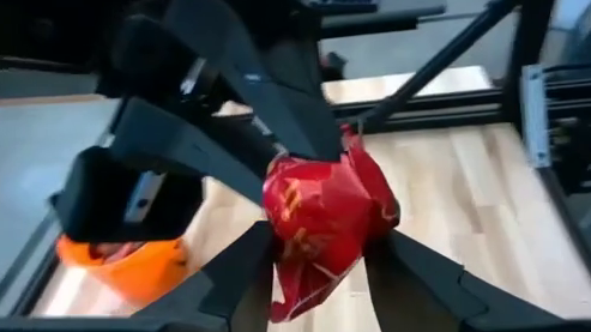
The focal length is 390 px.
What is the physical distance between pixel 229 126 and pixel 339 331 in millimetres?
371

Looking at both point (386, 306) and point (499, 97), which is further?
point (499, 97)

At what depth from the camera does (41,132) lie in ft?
8.539

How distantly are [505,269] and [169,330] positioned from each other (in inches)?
20.49

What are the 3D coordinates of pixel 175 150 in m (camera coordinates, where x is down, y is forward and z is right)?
(-0.006, 0.139, -0.043)

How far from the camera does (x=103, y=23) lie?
0.485 ft

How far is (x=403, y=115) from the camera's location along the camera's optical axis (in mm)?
699

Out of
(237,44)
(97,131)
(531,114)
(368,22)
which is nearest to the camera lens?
(237,44)

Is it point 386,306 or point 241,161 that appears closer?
point 386,306

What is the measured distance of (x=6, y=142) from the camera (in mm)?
2584

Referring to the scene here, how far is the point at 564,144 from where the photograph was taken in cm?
66.3

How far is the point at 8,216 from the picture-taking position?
201.9cm

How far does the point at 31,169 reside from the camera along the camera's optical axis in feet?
7.547

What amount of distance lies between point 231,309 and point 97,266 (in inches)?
17.53

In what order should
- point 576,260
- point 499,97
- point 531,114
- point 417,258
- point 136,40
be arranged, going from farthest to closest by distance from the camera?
1. point 499,97
2. point 531,114
3. point 576,260
4. point 136,40
5. point 417,258

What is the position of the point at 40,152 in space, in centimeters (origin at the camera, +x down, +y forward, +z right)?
(-8.5, 241.8, -163.2)

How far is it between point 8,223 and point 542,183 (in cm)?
235.6

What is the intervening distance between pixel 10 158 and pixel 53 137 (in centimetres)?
28.6

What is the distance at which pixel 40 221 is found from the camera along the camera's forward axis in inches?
76.88

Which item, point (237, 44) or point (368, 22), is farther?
point (368, 22)

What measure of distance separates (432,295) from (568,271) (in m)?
0.498

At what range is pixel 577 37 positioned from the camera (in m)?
1.140

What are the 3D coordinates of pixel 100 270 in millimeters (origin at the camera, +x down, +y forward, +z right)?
(121, 440, -226)
